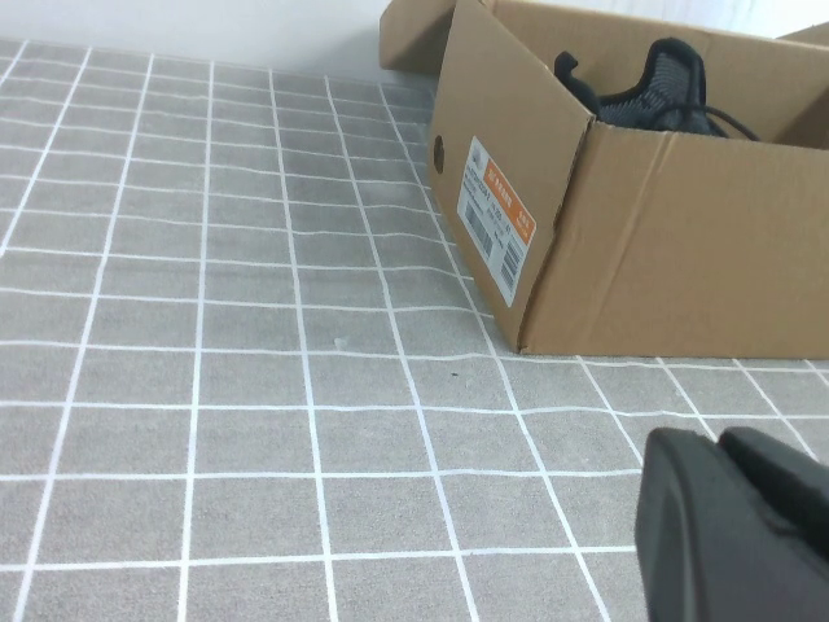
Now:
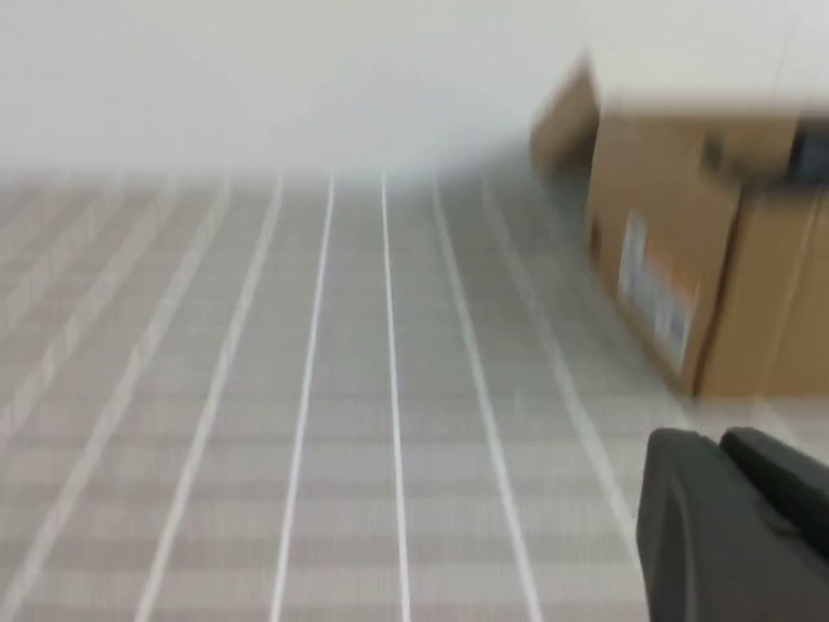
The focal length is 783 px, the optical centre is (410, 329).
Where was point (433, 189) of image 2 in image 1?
[268, 87]
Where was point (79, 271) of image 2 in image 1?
out of view
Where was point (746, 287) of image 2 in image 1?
[583, 230]
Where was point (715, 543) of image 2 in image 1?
on the gripper
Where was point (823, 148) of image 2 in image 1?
[672, 80]
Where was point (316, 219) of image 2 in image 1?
[126, 111]
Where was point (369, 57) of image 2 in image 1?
out of view
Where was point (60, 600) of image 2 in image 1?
out of view
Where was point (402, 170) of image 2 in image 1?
[233, 61]
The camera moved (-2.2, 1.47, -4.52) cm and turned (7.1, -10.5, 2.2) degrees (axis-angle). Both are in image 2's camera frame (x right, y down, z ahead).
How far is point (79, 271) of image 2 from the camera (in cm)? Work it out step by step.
Match in image 1: out of view, so can't triangulate
Depth by eye ~ 55.8 cm
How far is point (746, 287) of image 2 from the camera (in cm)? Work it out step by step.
Match in image 1: (583, 230)
Lens distortion: small
With the camera's turn undone = (583, 230) rotated by (-7.1, 10.5, -2.2) degrees = (737, 315)
Disparity in y = 315 - 287 = 28 px
Pixels from centre = 315 - 329 = -14 px
Depth = (focal length * move down - pixels from centre * move ahead) / disparity = (783 * 1.47 - (-14) * (-4.52)) / 28 = (1151.01 - 63.28) / 28 = 1087.73 / 28 = 38.8 cm
